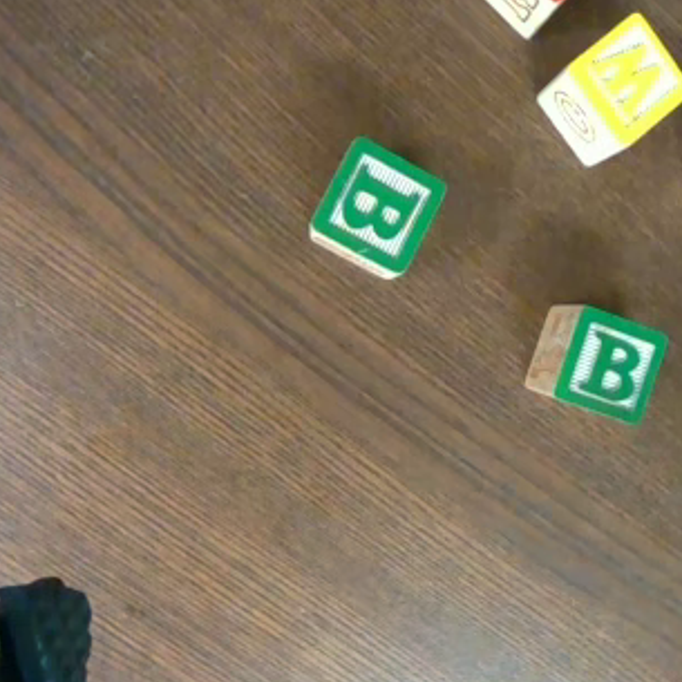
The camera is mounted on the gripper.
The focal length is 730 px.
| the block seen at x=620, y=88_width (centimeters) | 4 |
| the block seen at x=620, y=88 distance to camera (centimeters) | 22 |
